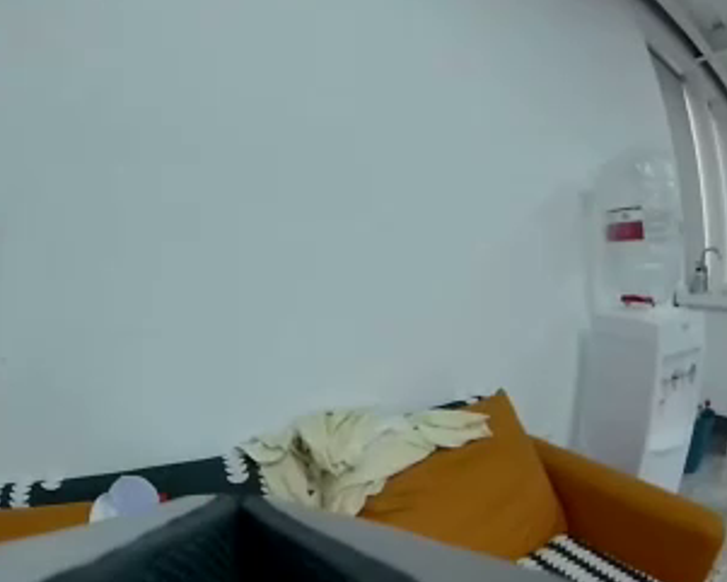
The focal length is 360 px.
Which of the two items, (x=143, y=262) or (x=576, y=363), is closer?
(x=143, y=262)

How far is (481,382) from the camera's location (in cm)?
107.8

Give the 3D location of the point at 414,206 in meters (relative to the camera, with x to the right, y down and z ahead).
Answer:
(0.130, -0.210, 0.941)

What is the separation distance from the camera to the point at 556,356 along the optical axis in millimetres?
1267

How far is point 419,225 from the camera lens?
94.9 cm

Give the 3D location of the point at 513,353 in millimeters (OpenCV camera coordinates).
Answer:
(465, 184, 1144)

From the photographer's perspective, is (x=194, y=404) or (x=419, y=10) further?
(x=419, y=10)

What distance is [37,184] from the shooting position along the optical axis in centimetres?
50.4

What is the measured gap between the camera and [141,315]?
0.615 m

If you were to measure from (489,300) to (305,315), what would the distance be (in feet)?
1.849

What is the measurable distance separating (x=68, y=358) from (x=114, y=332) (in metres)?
0.110

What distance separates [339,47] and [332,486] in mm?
1000

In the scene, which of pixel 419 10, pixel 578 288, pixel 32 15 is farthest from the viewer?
pixel 578 288

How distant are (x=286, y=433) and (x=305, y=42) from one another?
908 millimetres

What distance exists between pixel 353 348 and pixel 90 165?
69.9cm

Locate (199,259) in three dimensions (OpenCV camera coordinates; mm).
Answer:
(-322, -68, 675)

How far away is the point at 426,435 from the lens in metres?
0.767

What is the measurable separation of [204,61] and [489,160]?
31.88 inches

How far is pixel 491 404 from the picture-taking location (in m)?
0.941

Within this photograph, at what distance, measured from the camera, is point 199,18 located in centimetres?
66.4

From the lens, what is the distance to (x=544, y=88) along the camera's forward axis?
1256 mm

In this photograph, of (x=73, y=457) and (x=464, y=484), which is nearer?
(x=73, y=457)

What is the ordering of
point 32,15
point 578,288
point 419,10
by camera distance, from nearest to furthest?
point 32,15, point 419,10, point 578,288
